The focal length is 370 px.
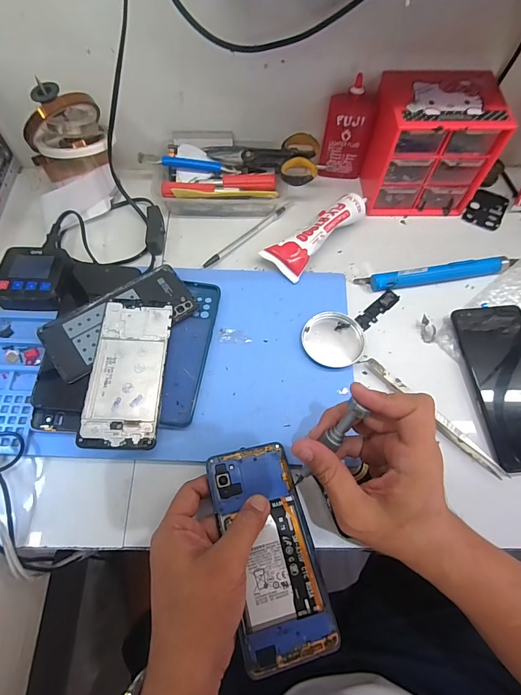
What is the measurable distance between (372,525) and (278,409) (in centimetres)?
13.9

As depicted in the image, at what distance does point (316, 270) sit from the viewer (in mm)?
453

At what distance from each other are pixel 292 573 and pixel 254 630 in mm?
47

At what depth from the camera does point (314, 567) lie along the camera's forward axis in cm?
29.6

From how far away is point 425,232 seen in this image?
1.599ft

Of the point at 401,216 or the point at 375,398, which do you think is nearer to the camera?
the point at 375,398

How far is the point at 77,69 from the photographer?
48.6cm

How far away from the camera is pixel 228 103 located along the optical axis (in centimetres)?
46.5

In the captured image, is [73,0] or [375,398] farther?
[73,0]

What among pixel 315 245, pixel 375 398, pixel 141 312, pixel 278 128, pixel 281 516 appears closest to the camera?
pixel 375 398

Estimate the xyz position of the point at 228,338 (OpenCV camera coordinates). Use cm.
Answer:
(-3.5, -1.0, 40.1)

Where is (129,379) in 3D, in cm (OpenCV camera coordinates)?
(-12.8, 3.1, 36.1)

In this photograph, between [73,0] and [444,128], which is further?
[73,0]

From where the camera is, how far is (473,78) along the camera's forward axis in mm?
424

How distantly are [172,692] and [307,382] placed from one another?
0.832 feet

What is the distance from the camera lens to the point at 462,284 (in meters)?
0.444

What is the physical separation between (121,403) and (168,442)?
58 millimetres

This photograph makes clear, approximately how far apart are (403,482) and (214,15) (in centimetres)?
46.4

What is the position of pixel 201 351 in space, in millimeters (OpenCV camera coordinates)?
(-63, 4, 391)

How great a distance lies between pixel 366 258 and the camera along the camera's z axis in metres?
0.463

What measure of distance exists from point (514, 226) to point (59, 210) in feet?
1.885

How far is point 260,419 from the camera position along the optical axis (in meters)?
0.361

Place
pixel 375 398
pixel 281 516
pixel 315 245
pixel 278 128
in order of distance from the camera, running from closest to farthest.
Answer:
pixel 375 398 < pixel 281 516 < pixel 315 245 < pixel 278 128
